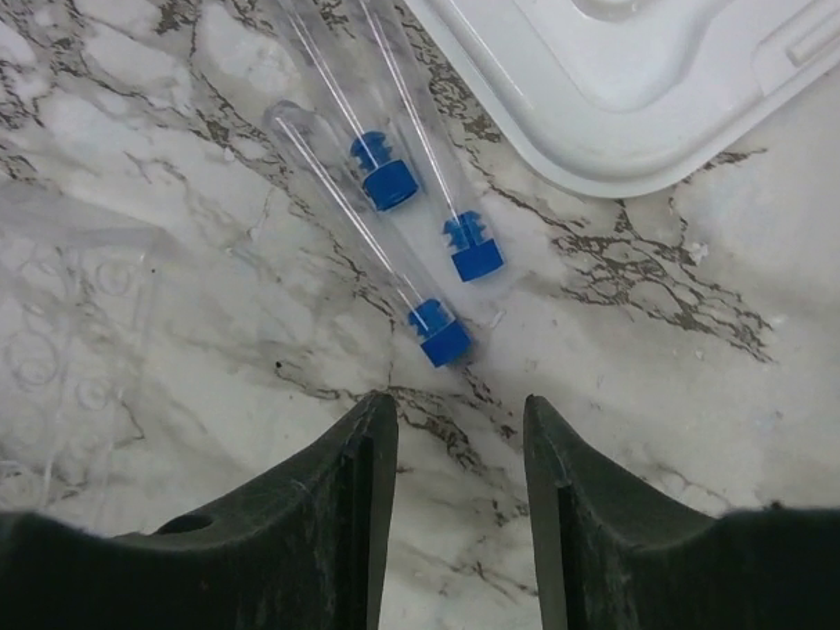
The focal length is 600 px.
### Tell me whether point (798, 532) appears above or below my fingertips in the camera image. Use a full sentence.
In the camera image, point (798, 532) is below the fingertips.

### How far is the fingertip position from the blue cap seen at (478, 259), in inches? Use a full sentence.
From the fingertips, the distance to the blue cap seen at (478, 259) comes to 1.6 inches.

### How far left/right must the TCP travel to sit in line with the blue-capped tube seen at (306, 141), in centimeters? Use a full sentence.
In the left-right direction, the blue-capped tube seen at (306, 141) is displaced from the claw by 4.3 centimeters to the left.

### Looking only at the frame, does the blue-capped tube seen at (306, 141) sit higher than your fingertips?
Yes.

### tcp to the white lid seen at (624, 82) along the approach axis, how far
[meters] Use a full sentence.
The gripper's remaining advance to be level with the white lid seen at (624, 82) is 0.062 meters.

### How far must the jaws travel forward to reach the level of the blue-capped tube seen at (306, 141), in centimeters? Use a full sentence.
Looking down the gripper's axis, the fingertips are behind the blue-capped tube seen at (306, 141) by 6.8 centimeters.

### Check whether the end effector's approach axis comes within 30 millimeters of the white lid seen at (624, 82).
No

